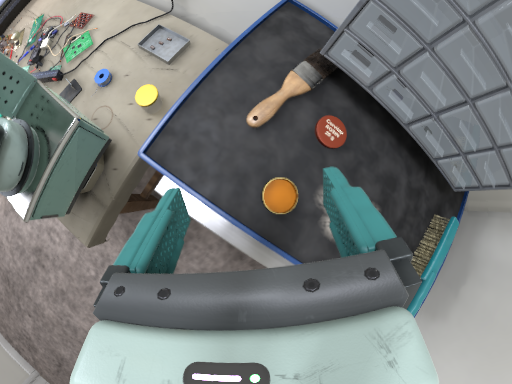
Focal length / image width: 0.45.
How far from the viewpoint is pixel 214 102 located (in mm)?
356

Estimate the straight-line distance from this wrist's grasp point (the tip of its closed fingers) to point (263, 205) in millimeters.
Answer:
212

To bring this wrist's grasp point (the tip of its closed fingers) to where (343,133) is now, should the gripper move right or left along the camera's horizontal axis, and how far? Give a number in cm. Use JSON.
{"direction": "right", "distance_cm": 15.8}

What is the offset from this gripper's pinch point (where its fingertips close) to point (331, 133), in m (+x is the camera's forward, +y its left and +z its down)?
(0.224, -0.134, -0.104)

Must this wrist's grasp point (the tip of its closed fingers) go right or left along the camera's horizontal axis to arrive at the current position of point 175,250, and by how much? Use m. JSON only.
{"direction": "left", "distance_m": 0.045}

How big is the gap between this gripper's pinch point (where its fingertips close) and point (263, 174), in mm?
215

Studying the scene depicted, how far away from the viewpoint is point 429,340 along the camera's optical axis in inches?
17.72

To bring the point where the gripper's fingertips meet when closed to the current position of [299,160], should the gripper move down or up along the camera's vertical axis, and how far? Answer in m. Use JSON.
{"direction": "up", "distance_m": 0.055}

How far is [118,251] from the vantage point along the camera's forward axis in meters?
1.194

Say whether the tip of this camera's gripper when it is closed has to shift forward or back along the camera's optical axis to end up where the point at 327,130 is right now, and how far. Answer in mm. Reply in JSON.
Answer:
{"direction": "forward", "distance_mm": 223}

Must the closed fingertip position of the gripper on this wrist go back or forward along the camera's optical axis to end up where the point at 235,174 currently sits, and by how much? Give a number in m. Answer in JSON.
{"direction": "forward", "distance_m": 0.205}

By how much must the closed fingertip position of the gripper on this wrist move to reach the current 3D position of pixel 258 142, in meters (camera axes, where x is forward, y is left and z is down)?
(0.212, -0.006, -0.082)

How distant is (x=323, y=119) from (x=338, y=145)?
0.052m

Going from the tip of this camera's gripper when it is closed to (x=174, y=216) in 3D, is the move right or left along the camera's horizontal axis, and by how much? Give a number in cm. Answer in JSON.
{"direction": "left", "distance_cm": 4.8}

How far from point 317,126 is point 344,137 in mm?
55

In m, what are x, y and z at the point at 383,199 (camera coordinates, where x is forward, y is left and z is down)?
(0.402, -0.248, 0.015)

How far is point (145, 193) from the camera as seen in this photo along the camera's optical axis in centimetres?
100.0

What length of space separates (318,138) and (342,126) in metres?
0.055

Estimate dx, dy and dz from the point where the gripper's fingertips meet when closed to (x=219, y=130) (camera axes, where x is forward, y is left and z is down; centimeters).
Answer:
(20.3, 5.6, -10.1)

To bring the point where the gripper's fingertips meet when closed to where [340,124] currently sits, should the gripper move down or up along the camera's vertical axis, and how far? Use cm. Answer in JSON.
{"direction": "up", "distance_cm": 12.3}
